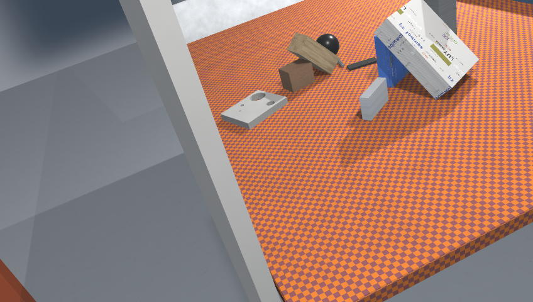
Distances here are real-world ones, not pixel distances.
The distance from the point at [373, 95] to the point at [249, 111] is 0.290 m.
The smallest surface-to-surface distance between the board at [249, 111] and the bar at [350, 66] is 0.191 m.
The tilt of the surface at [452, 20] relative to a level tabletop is 90 degrees.
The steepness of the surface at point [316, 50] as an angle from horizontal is 90 degrees.
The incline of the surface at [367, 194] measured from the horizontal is 0 degrees.
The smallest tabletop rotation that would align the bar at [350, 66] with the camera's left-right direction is 9 degrees.
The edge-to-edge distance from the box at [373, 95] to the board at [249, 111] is 0.209 m.
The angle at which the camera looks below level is 32 degrees.
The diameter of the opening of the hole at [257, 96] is 0.040 m.
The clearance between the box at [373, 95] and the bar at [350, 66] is 0.181 m.
